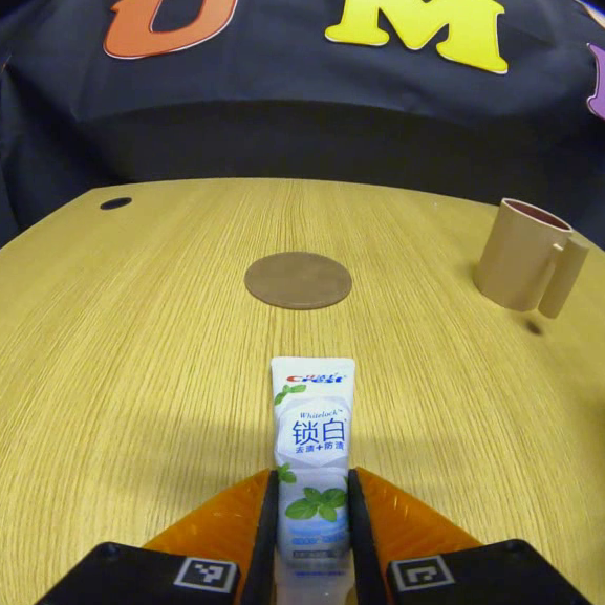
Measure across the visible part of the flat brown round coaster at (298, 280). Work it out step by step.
Physical span ≈ 9.6 cm
Opposite edges: (243, 280), (351, 280)
Span in the image = 351 − 243 = 108 px
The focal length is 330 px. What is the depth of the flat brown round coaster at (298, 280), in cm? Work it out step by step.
Depth = focal length × physical span / span in the image = 330 × 9.6 / 108 = 29.3 cm
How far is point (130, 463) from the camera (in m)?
0.147
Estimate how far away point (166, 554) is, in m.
0.065
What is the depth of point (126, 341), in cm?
21.5
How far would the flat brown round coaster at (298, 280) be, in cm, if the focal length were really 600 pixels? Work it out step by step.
Depth = focal length × physical span / span in the image = 600 × 9.6 / 108 = 53.3 cm
